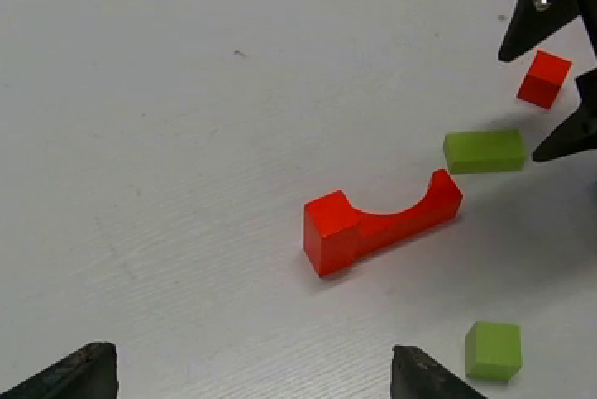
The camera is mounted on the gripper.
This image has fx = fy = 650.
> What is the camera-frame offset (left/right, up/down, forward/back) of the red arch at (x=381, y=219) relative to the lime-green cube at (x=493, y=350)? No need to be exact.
left by 56 mm; up by 76 mm; forward by 37 mm
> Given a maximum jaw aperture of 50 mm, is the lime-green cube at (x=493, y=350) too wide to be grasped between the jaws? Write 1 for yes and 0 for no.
0
